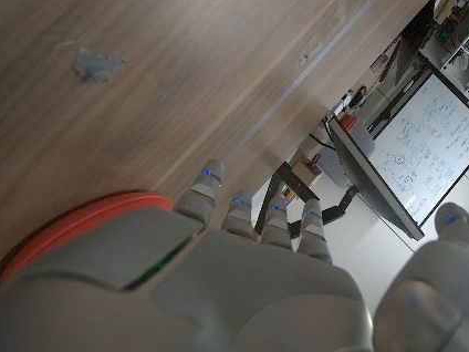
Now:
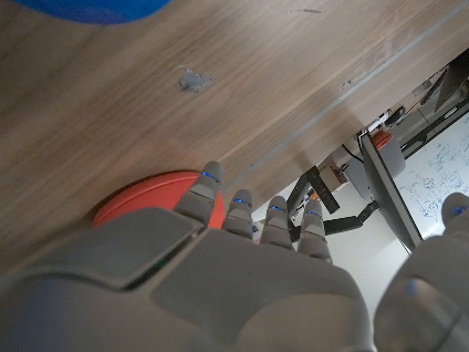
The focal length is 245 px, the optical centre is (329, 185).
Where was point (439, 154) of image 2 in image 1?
[405, 128]
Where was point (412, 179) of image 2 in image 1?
[383, 158]
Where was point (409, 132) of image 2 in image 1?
[374, 112]
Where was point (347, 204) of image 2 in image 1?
[326, 195]
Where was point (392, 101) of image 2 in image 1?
[352, 78]
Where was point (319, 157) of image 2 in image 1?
[288, 151]
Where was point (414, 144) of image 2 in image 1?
[379, 123]
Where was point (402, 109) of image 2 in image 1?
[363, 88]
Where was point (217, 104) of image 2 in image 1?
[144, 98]
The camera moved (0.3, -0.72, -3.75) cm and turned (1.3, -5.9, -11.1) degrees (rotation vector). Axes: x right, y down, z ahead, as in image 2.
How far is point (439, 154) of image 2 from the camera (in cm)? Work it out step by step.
In image 1: (405, 128)
Lens distortion: small, but non-square pixels can throw off triangulation
Depth ≈ 196.3 cm
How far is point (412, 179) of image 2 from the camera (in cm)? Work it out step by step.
In image 1: (383, 158)
Lens distortion: small
With the camera's turn undone = (383, 158) rotated by (-1.3, 5.9, 11.1) degrees = (414, 177)
Parallax in x = 414 - 412 = 2 px, too small to triangulate
Depth ≈ 198.1 cm
